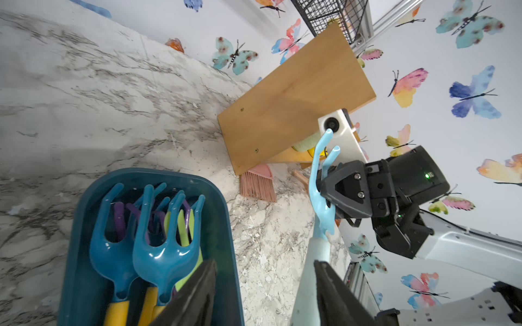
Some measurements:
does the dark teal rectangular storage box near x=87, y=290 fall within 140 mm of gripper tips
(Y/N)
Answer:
N.
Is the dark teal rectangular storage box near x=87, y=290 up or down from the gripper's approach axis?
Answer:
Down.
